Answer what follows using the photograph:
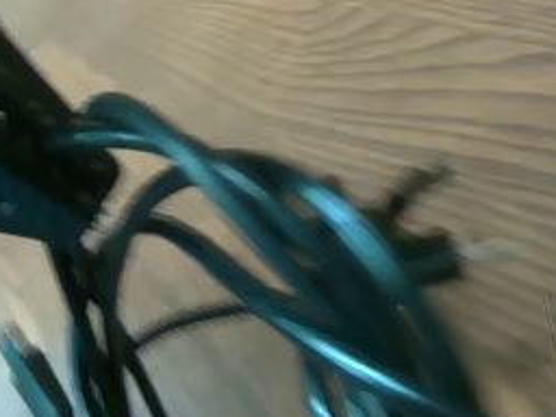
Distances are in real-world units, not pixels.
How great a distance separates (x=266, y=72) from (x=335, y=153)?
0.110m

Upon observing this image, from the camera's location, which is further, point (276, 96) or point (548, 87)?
point (276, 96)

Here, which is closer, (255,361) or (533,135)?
(533,135)

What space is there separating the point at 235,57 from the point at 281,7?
0.146 feet

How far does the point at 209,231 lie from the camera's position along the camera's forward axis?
0.397 metres

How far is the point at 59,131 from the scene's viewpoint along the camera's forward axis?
0.126 metres

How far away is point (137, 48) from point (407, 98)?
0.330 m

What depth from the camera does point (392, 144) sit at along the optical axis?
0.335 m

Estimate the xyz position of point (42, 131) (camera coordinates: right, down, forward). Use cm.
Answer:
(-4.2, -1.4, 12.5)

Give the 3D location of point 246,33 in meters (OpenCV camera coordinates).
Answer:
(-0.022, -0.119, 0.489)

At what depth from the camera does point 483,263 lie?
0.268 meters

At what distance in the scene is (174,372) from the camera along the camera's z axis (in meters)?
0.354

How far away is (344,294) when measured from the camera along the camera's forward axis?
0.113m

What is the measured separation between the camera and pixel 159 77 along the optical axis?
0.547m

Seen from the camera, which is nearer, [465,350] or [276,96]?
[465,350]

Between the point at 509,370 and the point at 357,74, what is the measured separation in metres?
0.194

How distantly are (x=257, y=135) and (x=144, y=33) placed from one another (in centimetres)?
24.8

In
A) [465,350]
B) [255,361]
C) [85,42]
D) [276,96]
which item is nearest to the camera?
[465,350]

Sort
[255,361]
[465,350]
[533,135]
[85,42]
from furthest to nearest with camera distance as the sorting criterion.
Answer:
[85,42] → [255,361] → [533,135] → [465,350]

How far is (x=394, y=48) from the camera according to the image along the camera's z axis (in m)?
0.371

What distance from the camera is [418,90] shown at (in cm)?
34.3

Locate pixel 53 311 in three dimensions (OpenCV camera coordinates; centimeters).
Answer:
(-15.2, 7.0, 47.0)

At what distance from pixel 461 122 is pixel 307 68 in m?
0.129
